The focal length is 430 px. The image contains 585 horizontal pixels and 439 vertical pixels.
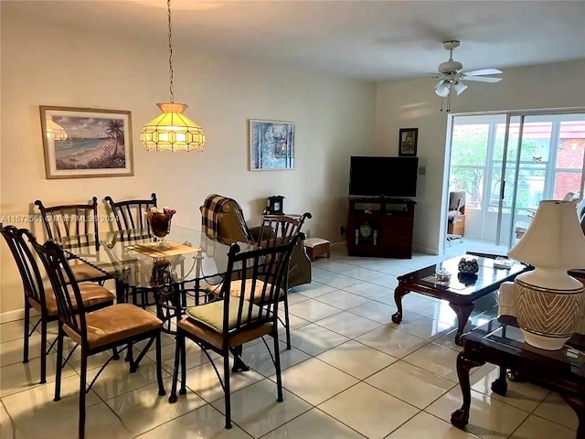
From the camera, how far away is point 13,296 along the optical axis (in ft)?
12.2

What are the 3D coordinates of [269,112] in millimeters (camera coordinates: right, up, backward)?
(-289, 1332, -5316)

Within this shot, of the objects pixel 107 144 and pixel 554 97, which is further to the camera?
pixel 554 97

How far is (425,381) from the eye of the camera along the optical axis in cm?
280

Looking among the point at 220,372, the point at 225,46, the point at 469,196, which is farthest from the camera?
the point at 469,196

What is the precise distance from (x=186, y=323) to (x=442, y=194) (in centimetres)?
466

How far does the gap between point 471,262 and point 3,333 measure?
3.92 meters

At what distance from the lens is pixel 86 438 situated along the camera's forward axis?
218 centimetres

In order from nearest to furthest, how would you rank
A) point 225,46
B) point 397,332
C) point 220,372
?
point 220,372 → point 397,332 → point 225,46

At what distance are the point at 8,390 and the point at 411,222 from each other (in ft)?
15.9

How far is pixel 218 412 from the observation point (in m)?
2.43

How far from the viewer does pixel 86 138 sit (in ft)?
12.7

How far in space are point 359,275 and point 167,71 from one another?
3097 millimetres

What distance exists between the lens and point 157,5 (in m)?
3.11

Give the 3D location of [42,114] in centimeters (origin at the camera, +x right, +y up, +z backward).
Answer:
(-212, 89, -363)

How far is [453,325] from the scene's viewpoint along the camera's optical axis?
372 cm

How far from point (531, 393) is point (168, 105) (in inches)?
117

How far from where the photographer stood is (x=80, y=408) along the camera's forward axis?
2.19m

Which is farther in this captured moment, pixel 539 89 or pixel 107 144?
pixel 539 89

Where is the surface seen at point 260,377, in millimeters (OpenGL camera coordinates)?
(-213, -1033, -2807)

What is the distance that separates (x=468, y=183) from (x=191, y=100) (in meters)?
4.97

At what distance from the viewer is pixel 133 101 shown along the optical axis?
414cm

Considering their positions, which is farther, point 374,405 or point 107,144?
point 107,144
